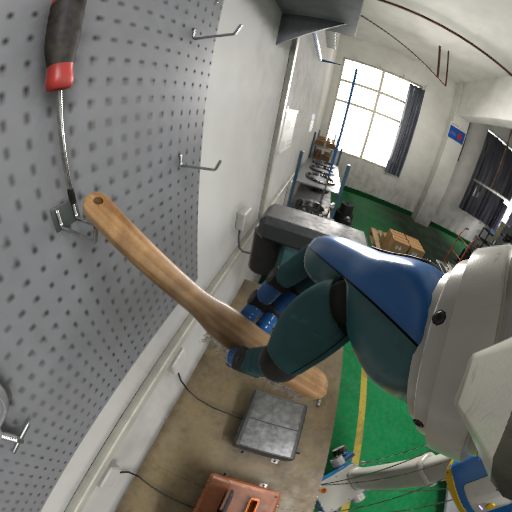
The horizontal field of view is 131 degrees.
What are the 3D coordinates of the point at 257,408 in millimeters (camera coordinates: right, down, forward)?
(6, 602, 746)

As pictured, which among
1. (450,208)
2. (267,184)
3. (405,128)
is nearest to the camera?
(267,184)

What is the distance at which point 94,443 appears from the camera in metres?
0.29

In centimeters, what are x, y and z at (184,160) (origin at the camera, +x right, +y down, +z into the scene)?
(-13.2, -17.6, 37.5)

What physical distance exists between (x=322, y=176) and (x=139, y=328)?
9.675 ft

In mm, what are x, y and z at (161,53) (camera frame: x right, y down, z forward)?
(-129, -275, 197)

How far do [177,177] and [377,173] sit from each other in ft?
22.57

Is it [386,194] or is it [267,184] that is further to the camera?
[386,194]

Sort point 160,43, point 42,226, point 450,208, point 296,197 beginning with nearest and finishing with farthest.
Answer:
point 42,226
point 160,43
point 296,197
point 450,208

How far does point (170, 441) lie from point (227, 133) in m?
1.12

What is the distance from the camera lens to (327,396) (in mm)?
913

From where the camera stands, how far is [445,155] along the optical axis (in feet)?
13.95

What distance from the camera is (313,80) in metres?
1.69

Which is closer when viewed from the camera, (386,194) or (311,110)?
(311,110)

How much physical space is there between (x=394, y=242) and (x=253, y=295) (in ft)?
11.78

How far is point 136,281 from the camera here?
1.156 ft

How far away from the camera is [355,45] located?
374.2 centimetres

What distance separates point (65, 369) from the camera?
0.21m

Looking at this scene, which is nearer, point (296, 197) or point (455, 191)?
point (296, 197)

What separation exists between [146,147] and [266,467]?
1.08 metres

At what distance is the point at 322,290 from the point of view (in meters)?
0.09

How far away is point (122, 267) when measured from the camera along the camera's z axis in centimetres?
30.6

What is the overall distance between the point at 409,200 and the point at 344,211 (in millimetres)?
3448
